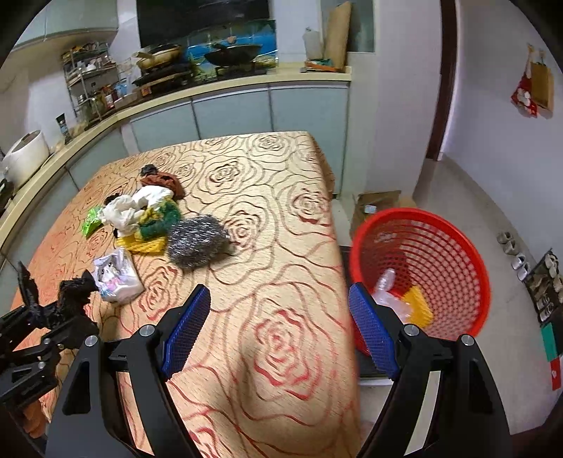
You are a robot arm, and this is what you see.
Is point (128,101) further away from the camera than point (229,333)? Return a boolean. true
Between point (229,333) and point (429,301), how far is it, in cm? A rough figure will do. 33 centimetres
Point (219,274) is how far from the camera, in cm? A rough figure will do. 22 centimetres
Given 61 centimetres, is point (429,301) nearer the camera than that? Return a boolean. true
Looking at this photo, what's the depth of point (232,294), in cm? A rough figure will do. 20 centimetres
